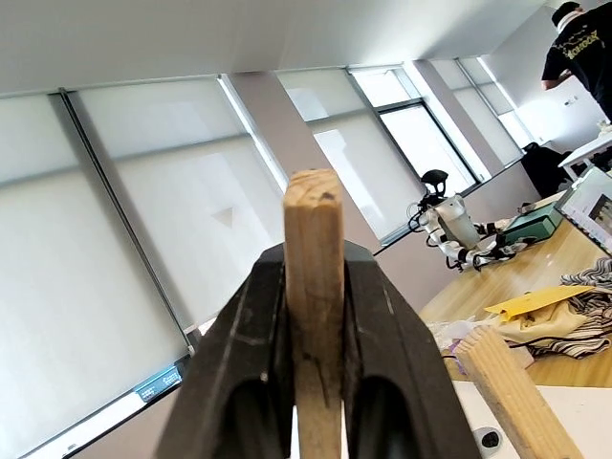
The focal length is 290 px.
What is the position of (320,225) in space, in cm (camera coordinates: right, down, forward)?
(0.2, -0.3, 6.3)

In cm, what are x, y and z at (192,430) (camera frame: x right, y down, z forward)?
(-1.9, 3.1, 4.6)

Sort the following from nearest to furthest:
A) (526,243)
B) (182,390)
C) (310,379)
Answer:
(182,390) < (310,379) < (526,243)

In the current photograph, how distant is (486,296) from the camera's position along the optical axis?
93.7cm

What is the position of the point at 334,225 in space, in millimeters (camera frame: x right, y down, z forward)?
(5, -3, 63)

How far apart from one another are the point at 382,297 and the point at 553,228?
4.608ft

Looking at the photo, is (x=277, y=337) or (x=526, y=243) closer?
(x=277, y=337)

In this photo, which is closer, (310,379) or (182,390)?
(182,390)

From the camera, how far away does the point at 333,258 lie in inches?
2.54

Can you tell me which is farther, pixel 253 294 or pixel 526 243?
pixel 526 243

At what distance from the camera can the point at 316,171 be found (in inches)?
2.96

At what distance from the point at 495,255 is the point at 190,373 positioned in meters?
1.40

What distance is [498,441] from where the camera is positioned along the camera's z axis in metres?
0.42

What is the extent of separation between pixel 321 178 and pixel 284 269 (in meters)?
0.03

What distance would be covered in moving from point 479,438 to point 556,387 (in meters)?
0.14

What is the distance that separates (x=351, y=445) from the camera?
0.06 m

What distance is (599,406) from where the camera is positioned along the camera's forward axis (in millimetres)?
371

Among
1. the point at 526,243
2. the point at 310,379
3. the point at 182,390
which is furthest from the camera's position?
the point at 526,243

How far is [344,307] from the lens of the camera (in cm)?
6.9

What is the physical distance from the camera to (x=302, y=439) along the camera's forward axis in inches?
3.27

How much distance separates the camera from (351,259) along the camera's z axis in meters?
0.08

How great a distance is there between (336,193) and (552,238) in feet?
4.46
